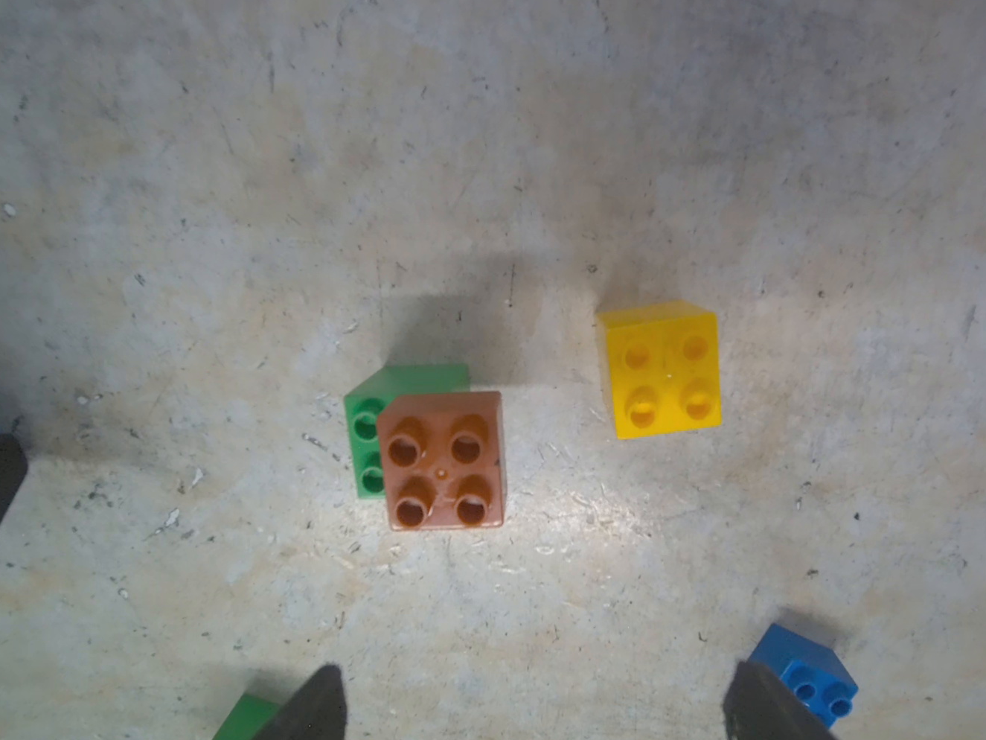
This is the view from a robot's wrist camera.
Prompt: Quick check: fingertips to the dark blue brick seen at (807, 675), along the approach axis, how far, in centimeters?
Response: 6.7 cm.

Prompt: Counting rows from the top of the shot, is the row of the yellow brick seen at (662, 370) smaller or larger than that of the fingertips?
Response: The row number is smaller for the yellow brick seen at (662, 370).

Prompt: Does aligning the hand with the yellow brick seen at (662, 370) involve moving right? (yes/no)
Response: yes

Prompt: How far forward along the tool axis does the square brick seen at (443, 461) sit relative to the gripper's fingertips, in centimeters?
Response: 4.9 cm ahead.

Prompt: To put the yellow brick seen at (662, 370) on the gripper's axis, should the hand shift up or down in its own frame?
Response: To aim directly at the yellow brick seen at (662, 370), the end effector must shift, in its own frame, up.

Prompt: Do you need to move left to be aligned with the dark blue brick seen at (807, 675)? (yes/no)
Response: no

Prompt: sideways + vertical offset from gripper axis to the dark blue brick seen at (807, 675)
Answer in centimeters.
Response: The alignment correction needed for the dark blue brick seen at (807, 675) in the end effector's frame is 10.1 cm to the right and 9.3 cm down.

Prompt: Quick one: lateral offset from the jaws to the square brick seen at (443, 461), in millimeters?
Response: 28 mm to the left to line up with the square brick seen at (443, 461).

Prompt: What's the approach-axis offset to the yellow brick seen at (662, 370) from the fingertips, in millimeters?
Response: Around 70 mm forward.

